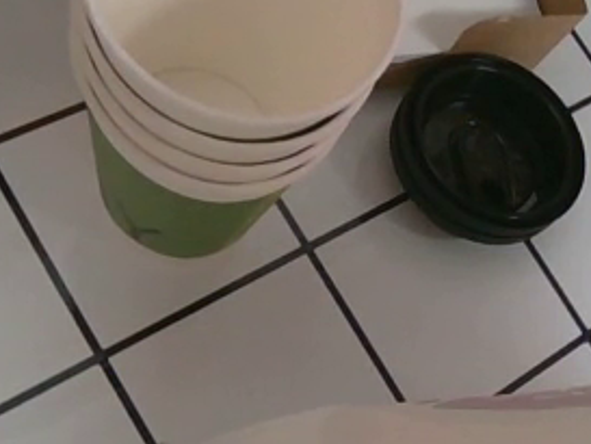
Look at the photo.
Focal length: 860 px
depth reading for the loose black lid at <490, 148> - 40.0 centimetres
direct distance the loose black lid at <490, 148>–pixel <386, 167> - 5.0 centimetres
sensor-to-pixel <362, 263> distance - 38.2 centimetres
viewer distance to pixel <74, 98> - 37.6 centimetres
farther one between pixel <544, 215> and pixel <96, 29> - pixel <544, 215>
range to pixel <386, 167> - 40.2 centimetres
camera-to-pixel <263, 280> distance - 36.8 centimetres
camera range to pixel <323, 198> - 38.9 centimetres
